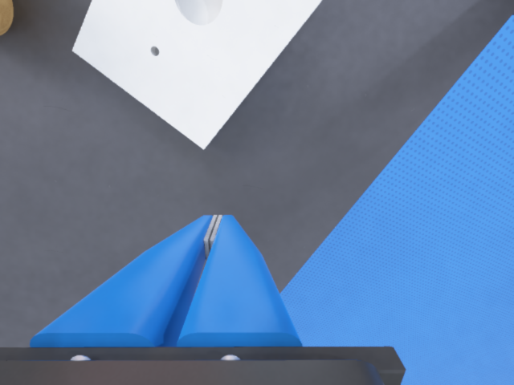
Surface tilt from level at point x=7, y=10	78 degrees
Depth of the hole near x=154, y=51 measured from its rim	1 centimetre
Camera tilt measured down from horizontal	59 degrees
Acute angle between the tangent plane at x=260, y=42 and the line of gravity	90 degrees
